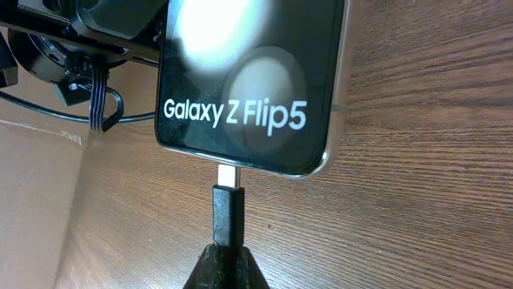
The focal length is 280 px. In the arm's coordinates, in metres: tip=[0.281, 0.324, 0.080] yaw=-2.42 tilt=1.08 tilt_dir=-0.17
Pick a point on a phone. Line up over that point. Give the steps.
Phone: at (248, 79)
Spot straight below the gripper: (361, 256)
Offset right in the image ≈ 0.028 m (measured parallel to the ground, though from here the point appears left of the landing spot)
Offset up in the image ≈ 0.049 m
Image right, in the arm's axes = (cos(yaw), sin(yaw)) = (cos(-2.42), sin(-2.42)) = (-0.751, -0.661)
Image up, in the arm's axes = (-sin(yaw), cos(yaw)) = (0.661, -0.751)
Move = offset right · image right + offset up · image up = 0.028 · (-0.751, -0.661) + 0.049 · (0.661, -0.751) = (0.011, -0.055) m
Target = tip + move = (0.281, 0.324) + (0.011, -0.055) = (0.292, 0.269) m
Length of the move = √(0.011² + (-0.055)²) = 0.056 m
Lined up already (within 0.02 m)? 0.056 ≥ 0.02, so no
